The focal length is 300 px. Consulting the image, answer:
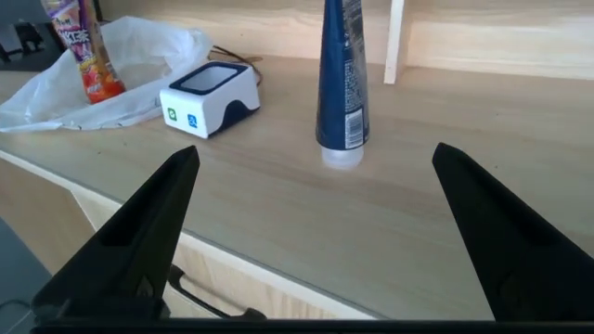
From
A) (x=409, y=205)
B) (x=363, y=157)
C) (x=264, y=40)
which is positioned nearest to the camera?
(x=409, y=205)

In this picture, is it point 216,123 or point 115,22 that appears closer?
point 216,123

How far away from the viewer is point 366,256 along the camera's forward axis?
24.9 centimetres

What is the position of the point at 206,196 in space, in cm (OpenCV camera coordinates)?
(-9.3, 2.9, 32.8)

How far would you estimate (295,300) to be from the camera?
0.808 feet

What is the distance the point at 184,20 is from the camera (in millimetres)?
810

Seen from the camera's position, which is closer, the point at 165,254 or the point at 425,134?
the point at 165,254

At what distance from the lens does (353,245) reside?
0.259 meters

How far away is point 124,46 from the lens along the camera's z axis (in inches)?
24.44

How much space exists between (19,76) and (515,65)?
3.783ft

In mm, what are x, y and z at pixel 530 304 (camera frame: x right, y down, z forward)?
(56, 32, 73)

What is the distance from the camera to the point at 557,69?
472 mm

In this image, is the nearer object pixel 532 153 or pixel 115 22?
pixel 532 153

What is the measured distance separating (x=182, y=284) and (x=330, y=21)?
0.313 metres

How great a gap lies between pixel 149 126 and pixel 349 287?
0.381 m

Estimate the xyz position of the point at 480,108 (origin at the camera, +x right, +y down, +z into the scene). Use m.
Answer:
(0.256, -0.085, 0.422)

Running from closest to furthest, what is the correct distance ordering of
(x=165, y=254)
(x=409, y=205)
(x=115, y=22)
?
(x=165, y=254) → (x=409, y=205) → (x=115, y=22)

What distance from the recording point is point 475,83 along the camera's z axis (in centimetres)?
49.2

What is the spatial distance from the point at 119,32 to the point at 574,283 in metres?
0.734

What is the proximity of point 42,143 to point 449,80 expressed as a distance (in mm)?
645

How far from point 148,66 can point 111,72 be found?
0.110 m

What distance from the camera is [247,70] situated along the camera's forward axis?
431 mm

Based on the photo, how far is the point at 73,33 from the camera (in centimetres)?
48.7
